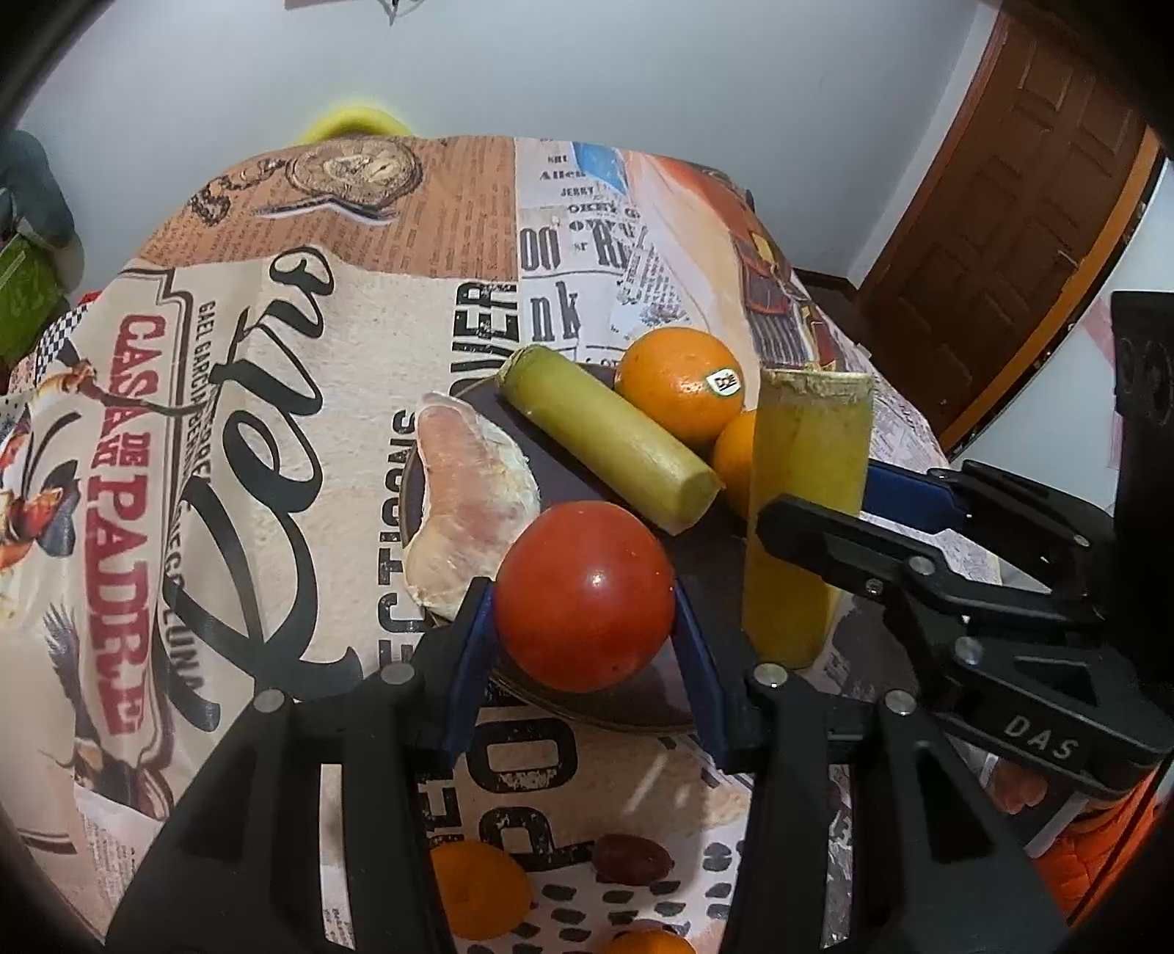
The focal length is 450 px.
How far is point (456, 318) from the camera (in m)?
0.260
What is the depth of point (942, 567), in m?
0.080
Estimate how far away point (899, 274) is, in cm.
151.1
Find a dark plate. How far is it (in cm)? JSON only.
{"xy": [650, 700], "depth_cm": 13.9}
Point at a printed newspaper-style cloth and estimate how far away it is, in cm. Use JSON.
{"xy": [230, 405], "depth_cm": 16.2}
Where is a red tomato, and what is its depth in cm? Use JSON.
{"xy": [585, 581], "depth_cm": 9.7}
